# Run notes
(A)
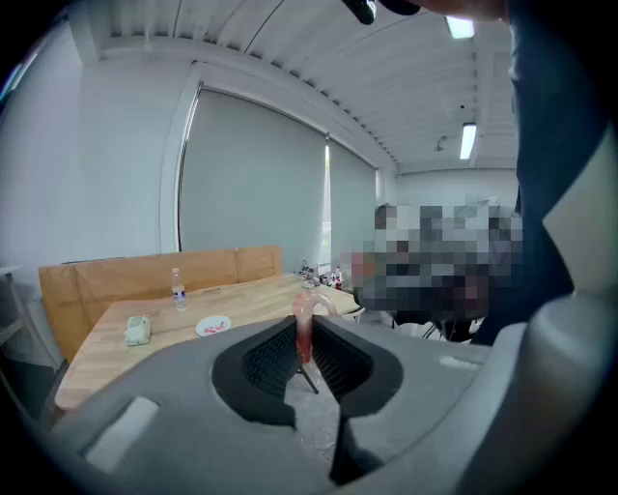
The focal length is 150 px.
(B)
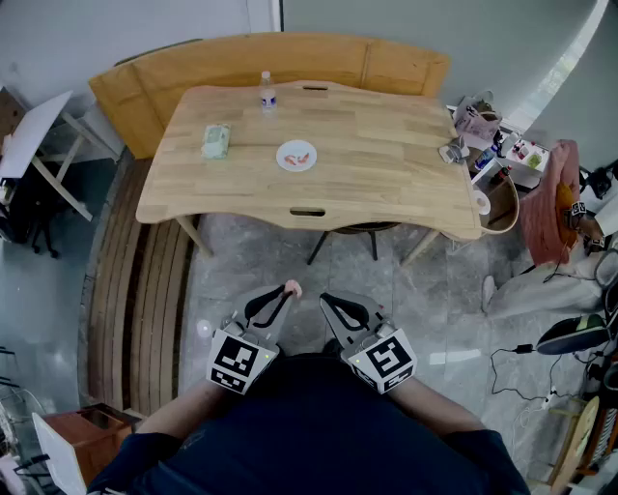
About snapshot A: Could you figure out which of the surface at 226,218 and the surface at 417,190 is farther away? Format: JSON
{"value": "surface at 417,190"}
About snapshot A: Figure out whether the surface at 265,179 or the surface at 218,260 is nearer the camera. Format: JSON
{"value": "surface at 218,260"}
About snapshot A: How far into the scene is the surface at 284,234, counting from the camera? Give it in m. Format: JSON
{"value_m": 1.70}
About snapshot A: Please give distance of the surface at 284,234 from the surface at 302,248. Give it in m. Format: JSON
{"value_m": 0.32}
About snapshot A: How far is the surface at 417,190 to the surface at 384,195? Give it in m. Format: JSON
{"value_m": 1.19}
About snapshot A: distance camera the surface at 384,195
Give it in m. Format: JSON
{"value_m": 3.27}
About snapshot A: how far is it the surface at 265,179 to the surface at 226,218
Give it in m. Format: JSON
{"value_m": 0.58}
